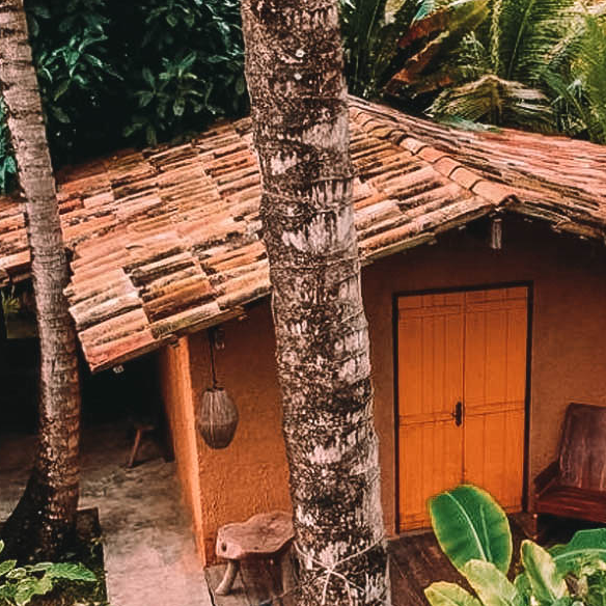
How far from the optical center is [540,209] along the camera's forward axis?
6.49 metres

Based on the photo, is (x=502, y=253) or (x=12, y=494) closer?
(x=502, y=253)

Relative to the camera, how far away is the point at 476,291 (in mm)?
7817

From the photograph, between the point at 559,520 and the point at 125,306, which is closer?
the point at 125,306

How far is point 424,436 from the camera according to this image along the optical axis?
801 centimetres

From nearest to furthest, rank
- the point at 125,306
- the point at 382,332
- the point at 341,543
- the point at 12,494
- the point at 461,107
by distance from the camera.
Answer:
the point at 341,543, the point at 125,306, the point at 382,332, the point at 12,494, the point at 461,107

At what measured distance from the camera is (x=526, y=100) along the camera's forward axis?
13706 mm

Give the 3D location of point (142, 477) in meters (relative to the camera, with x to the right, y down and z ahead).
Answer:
(-1.68, 1.85, 9.78)

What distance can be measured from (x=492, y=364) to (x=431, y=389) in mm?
609

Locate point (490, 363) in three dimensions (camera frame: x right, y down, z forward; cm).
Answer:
(167, 54, 801)

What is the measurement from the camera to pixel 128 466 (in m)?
10.1

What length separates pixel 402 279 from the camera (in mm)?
7637

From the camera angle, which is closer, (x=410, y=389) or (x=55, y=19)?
(x=410, y=389)

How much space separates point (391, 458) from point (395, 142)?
109 inches

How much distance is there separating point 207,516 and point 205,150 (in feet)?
12.3

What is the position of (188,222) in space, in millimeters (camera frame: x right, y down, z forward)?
(-898, -631, 7464)

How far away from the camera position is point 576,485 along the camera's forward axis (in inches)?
310

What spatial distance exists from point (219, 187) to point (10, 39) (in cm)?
201

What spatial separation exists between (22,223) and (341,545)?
7.03 m

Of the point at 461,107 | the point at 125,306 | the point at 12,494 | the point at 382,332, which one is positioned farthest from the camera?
the point at 461,107

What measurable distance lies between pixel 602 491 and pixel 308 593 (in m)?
5.78

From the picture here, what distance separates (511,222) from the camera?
302 inches

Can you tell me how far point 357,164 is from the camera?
754 centimetres
